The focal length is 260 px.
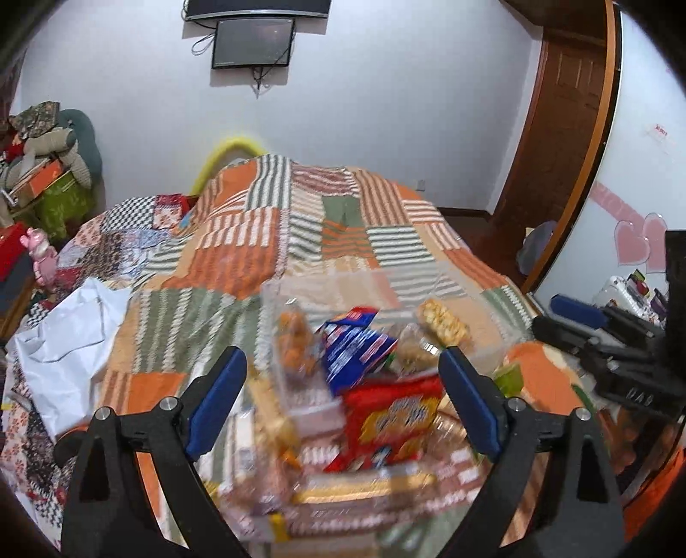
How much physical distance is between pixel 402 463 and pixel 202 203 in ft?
2.494

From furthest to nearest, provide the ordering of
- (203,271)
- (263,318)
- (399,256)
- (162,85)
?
(162,85) → (399,256) → (203,271) → (263,318)

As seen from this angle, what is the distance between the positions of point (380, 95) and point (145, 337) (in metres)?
1.609

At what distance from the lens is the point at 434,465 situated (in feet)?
0.636

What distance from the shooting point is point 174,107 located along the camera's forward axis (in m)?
0.960

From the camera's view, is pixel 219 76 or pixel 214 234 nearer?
pixel 214 234

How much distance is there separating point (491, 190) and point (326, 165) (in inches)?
61.69

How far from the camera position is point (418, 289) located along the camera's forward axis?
0.453m

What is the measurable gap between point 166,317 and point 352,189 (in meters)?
0.575

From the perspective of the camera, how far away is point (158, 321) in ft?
0.944

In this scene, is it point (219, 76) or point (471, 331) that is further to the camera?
point (219, 76)

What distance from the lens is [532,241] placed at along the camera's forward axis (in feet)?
4.843

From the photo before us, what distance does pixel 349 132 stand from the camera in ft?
4.603

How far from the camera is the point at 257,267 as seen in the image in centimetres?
44.4

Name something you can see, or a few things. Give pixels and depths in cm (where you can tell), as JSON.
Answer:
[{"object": "wooden door", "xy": [570, 99]}, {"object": "white sheet", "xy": [73, 326]}, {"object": "red snack bag", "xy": [395, 419], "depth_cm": 16.9}]

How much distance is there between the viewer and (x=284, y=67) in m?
1.028

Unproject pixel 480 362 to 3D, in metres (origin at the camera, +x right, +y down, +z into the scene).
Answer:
(0.143, 0.089, 0.240)

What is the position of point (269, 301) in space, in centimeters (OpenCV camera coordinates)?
(-10.4, 3.3, 35.4)
